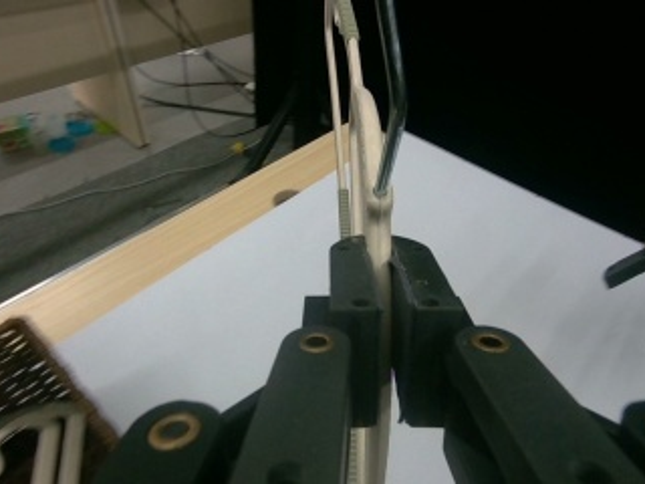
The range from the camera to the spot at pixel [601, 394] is 0.413 m.
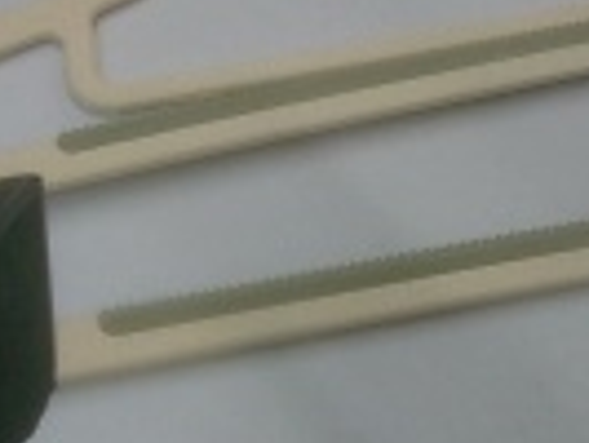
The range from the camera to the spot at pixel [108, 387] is 0.189 m.
